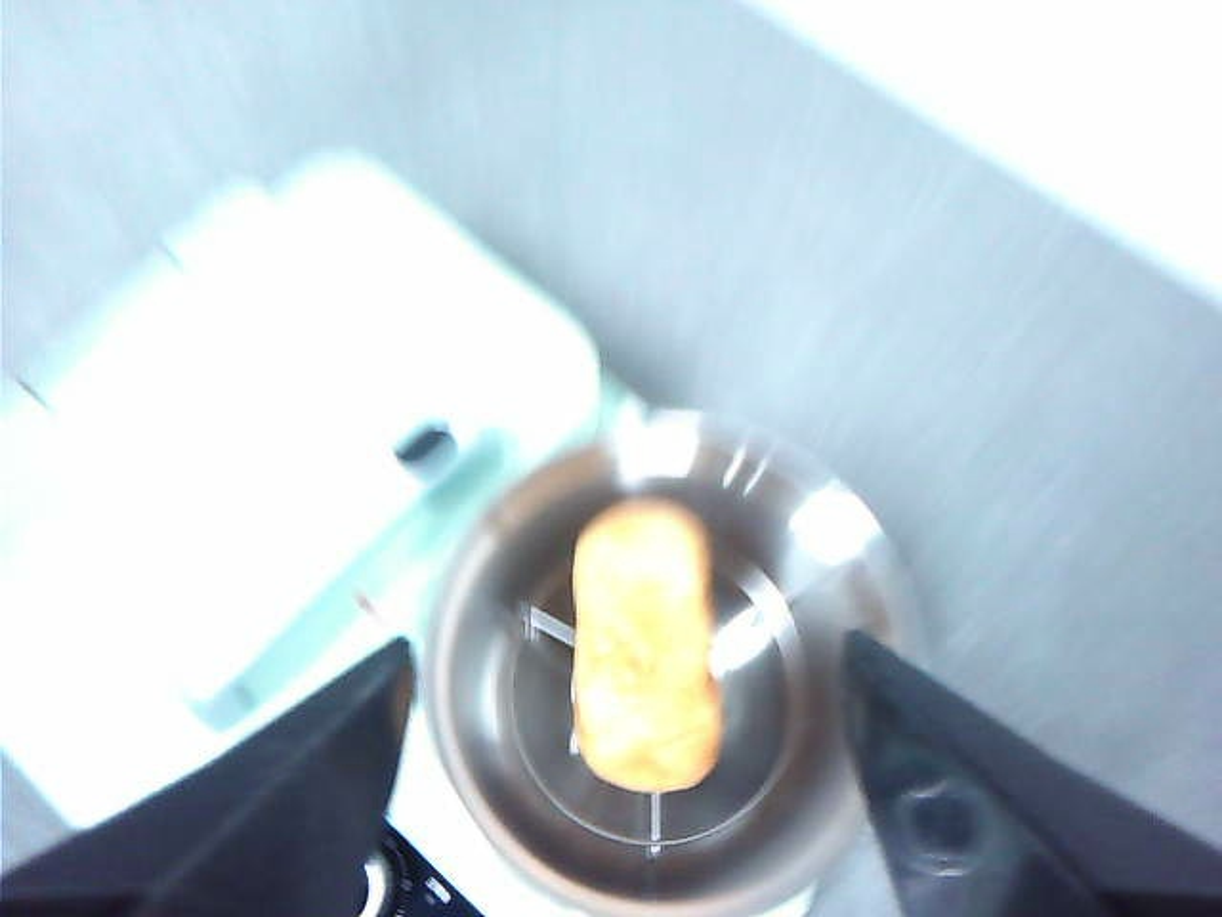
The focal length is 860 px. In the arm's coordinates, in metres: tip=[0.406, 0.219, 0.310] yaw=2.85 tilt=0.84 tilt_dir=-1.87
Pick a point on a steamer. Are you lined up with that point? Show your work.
Steamer: at (659, 660)
Going straight down, the gripper lands at: (619, 787)
Gap right in the picture ≈ 0.012 m
Gap up in the picture ≈ 0.036 m
Picture right, in the arm's axes = (cos(yaw), sin(yaw)) = (cos(2.85), sin(2.85)) = (-0.958, 0.287)
Picture up, in the arm's axes = (-sin(yaw), cos(yaw)) = (-0.287, -0.958)
Move = gap right × picture right + gap up × picture up = 0.012 × (-0.958, 0.287) + 0.036 × (-0.287, -0.958) = (-0.022, -0.031) m
Goal = tip + move = (0.406, 0.219) + (-0.022, -0.031) = (0.384, 0.188) m
Length of the move = √((-0.022)² + (-0.031)²) = 0.038 m
Lined up (within 0.02 m)? 0.038 ≥ 0.02, so no
